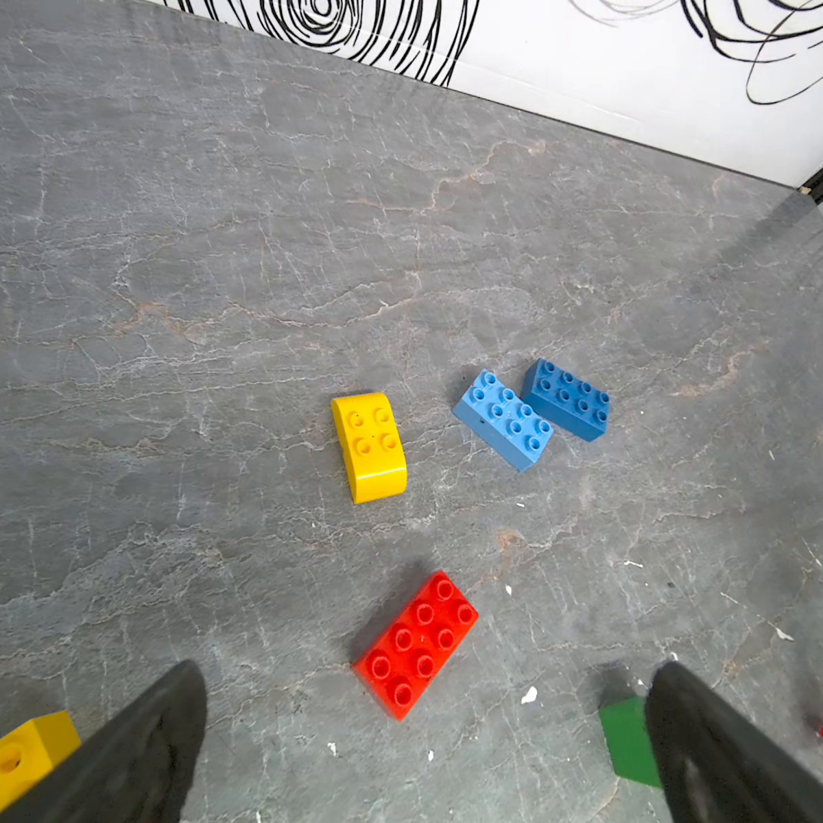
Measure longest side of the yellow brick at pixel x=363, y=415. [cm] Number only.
5.9
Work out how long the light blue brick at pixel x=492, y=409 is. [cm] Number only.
6.4
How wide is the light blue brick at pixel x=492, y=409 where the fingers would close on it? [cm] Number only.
3.6
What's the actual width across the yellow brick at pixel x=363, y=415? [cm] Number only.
3.4
